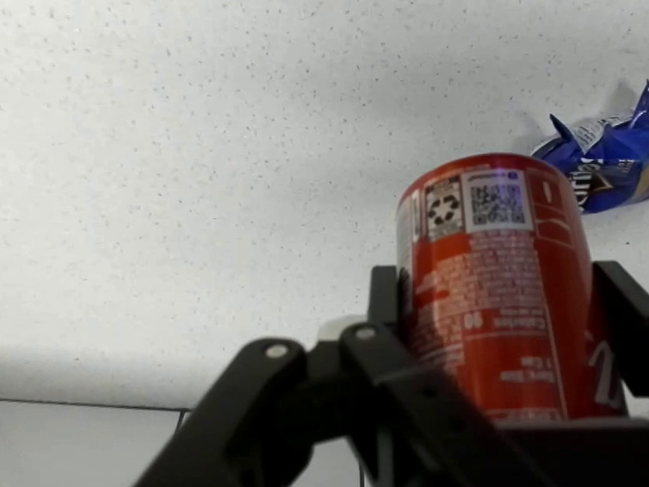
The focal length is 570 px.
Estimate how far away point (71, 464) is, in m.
0.560
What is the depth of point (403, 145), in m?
0.478
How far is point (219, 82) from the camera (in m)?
0.438
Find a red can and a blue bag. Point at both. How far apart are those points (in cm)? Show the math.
Red can: at (495, 266), depth: about 14.2 cm
Blue bag: at (612, 156), depth: about 42.1 cm
Gap across the image: about 15.3 cm
Depth gap = 42.1 - 14.2 = 27.9 cm
Total distance = sqrt(gap across the image^2 + depth gap^2) = sqrt(15.3^2 + 27.9^2) = 31.8 cm
